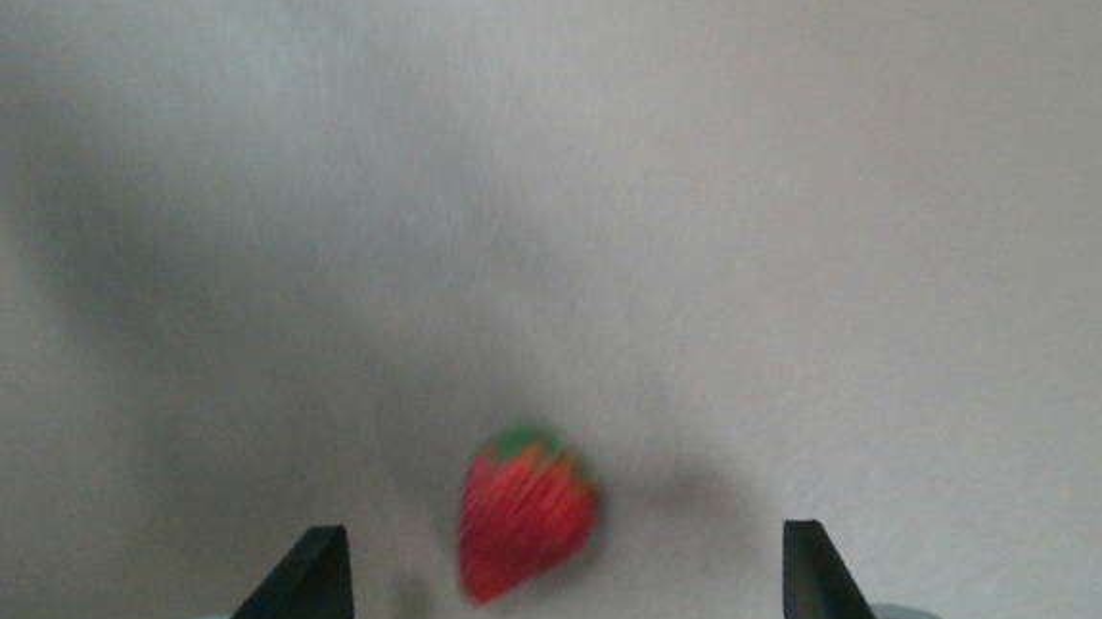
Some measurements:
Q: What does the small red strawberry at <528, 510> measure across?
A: 4cm
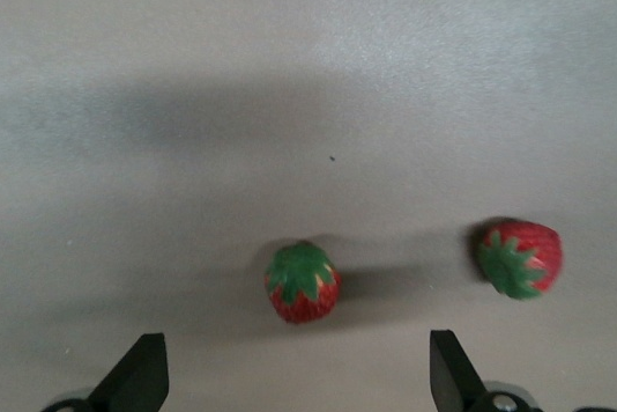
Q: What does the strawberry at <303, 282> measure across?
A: 3cm
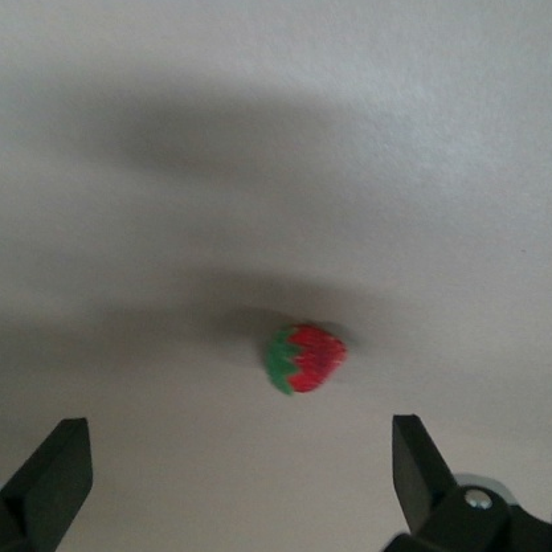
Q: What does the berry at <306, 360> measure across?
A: 3cm
